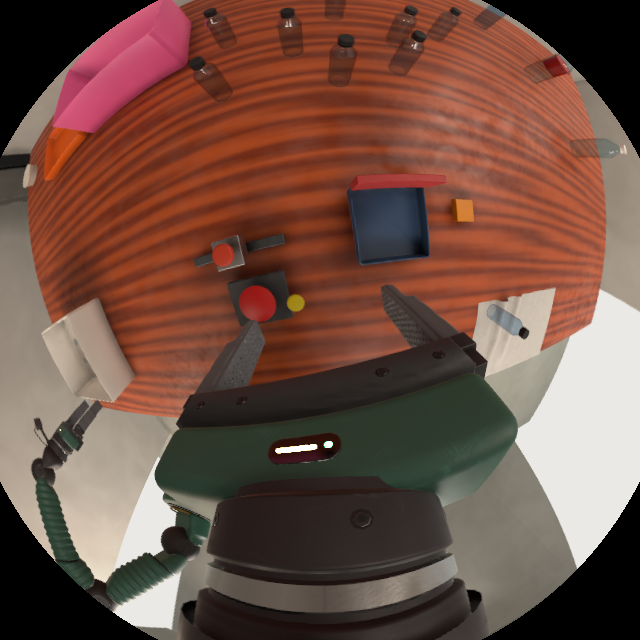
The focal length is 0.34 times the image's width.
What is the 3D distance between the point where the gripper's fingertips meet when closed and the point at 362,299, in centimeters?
24.2

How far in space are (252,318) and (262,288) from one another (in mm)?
61

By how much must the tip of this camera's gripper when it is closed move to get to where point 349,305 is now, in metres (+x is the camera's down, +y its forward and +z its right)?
(-0.024, 0.230, 0.057)

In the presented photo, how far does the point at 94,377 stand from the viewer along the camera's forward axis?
51.1cm

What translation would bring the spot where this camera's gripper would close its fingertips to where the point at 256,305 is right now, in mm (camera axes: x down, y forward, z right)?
(-21, 178, -110)

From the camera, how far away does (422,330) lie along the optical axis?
10.1 cm

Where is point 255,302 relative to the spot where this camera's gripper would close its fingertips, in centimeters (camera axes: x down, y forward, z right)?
(-2.6, 17.5, -11.2)

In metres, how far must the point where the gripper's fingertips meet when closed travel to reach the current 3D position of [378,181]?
0.186

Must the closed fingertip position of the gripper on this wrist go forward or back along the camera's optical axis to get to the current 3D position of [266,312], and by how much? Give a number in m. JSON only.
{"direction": "forward", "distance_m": 0.186}

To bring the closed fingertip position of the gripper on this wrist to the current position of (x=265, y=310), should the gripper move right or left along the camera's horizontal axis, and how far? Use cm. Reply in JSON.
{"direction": "left", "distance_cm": 9.5}

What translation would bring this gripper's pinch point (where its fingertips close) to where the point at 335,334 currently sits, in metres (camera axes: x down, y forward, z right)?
(0.034, 0.256, 0.032)

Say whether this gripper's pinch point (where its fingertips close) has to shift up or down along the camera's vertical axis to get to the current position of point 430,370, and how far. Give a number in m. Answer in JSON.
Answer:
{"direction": "down", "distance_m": 0.020}

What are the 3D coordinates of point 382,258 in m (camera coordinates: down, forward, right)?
(-0.108, 0.358, 0.110)

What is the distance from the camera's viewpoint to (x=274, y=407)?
0.212 ft

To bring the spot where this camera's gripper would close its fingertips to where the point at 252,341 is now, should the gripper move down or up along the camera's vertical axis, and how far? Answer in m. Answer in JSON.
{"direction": "down", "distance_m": 0.021}

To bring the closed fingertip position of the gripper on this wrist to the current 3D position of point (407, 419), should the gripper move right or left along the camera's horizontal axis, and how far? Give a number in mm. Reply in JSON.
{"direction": "right", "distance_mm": 21}

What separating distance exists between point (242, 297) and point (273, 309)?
0.195 feet

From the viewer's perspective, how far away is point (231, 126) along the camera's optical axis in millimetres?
260

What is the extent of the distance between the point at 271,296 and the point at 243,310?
6.0cm

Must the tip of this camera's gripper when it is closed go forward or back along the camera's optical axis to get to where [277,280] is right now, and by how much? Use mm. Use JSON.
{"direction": "forward", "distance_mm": 184}
